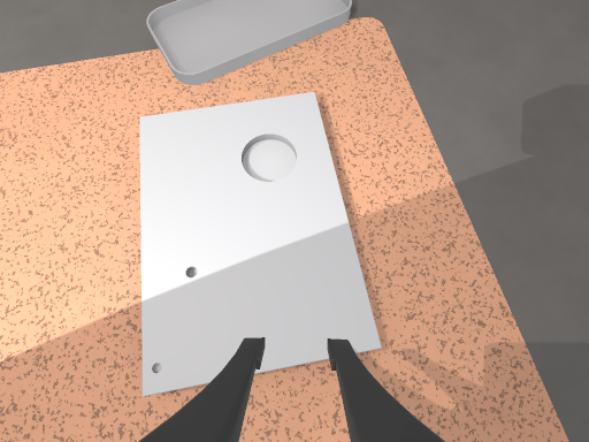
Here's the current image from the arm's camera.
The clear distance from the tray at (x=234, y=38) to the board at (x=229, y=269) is 4.0 cm.
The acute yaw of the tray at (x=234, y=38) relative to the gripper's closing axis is 31°.
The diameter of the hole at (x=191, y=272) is 0.8 cm.
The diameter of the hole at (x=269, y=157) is 4.3 cm.
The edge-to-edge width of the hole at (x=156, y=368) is 0.6 cm.
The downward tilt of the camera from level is 69°.
